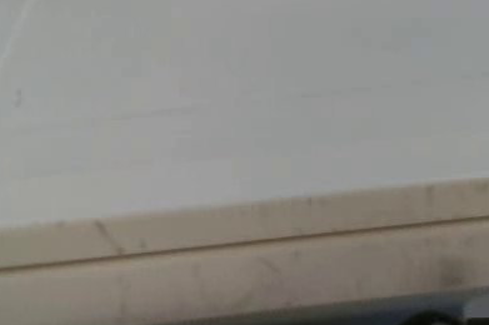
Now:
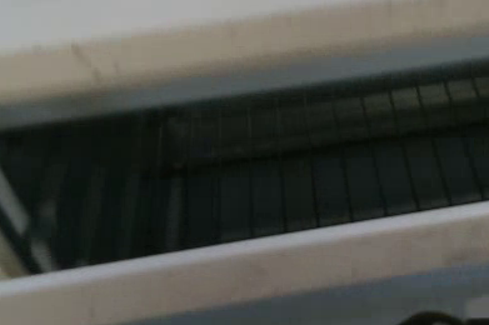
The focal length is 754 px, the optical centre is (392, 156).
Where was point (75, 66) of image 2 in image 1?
[98, 242]
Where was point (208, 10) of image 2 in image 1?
[241, 189]
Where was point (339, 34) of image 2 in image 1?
[375, 216]
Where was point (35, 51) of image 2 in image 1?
[58, 227]
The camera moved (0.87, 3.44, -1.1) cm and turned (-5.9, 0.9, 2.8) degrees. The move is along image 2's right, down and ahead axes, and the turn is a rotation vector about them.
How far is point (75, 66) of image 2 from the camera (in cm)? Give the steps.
In image 1: (98, 242)
Lens distortion: small
With the camera's turn undone = (98, 242) rotated by (5.9, -0.9, -2.8) degrees = (89, 179)
Disparity in y = 179 - 66 = 113 px
Pixels from centre = 179 - 156 = 23 px
Depth = (focal length * move down - pixels from centre * move ahead) / disparity = (754 * 3.44 - 23 * (-1.1)) / 113 = (2593.76 - (-25.3)) / 113 = 2619.06 / 113 = 23.2 cm
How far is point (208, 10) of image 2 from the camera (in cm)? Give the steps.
In image 1: (241, 189)
Lens distortion: small
With the camera's turn undone = (241, 189) rotated by (5.9, -0.9, -2.8) degrees = (228, 119)
Disparity in y = 119 - 10 = 109 px
Pixels from centre = 119 - 156 = -37 px
Depth = (focal length * move down - pixels from centre * move ahead) / disparity = (754 * 3.44 - (-37) * (-1.1)) / 109 = (2593.76 - 40.7) / 109 = 2553.06 / 109 = 23.4 cm
